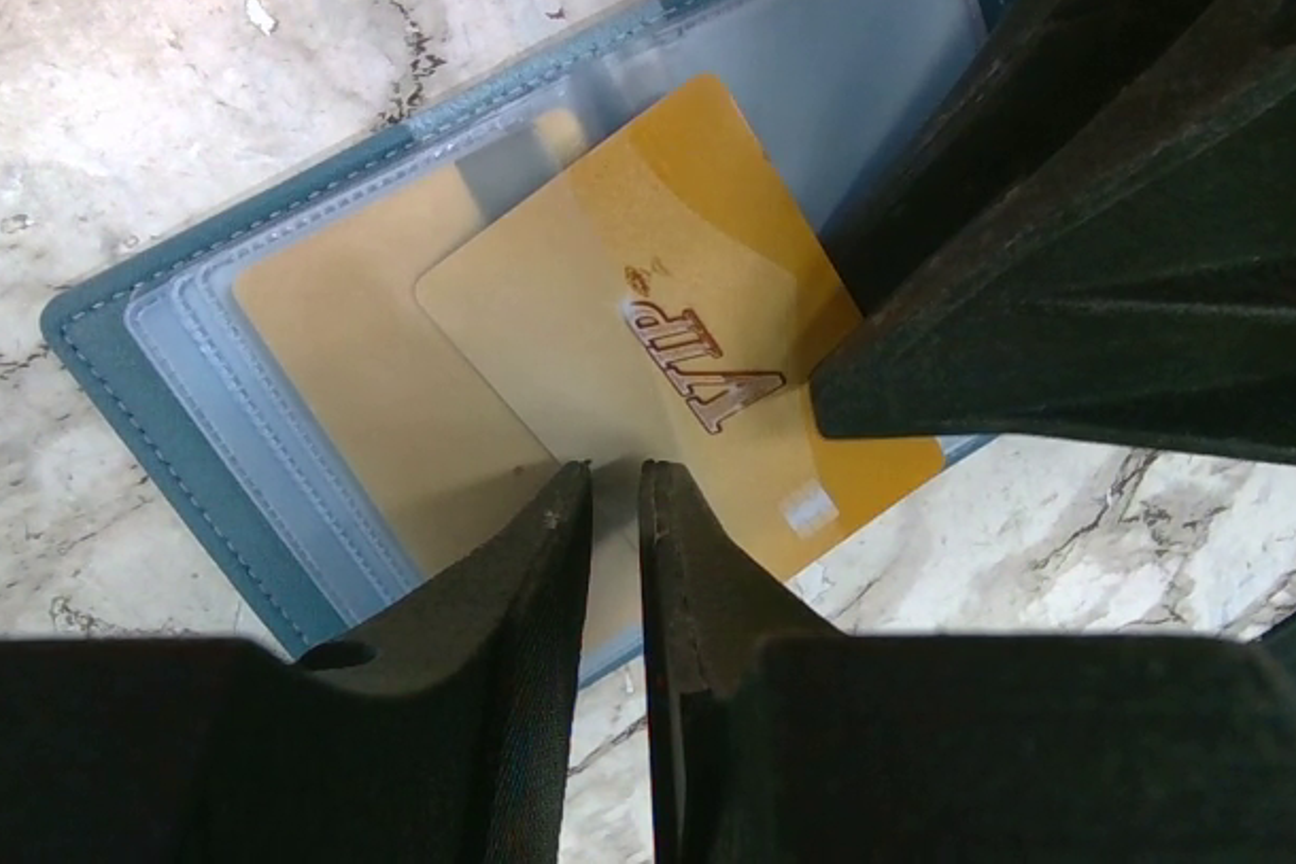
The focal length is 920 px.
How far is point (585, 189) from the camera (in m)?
0.14
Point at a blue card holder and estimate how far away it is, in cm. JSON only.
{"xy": [836, 24], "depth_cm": 15.1}
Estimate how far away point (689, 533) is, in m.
0.11
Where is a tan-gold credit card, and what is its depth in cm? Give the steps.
Position in the image: (642, 306)
Edges: (558, 457), (830, 265)
Size in pixels = √((830 - 558)² + (457 - 265)²) = 333 px
Physical size ≈ 5.3 cm
Depth = focal length × physical size / size in pixels = 920 × 5.3 / 333 = 14.6 cm
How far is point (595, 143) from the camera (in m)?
0.14
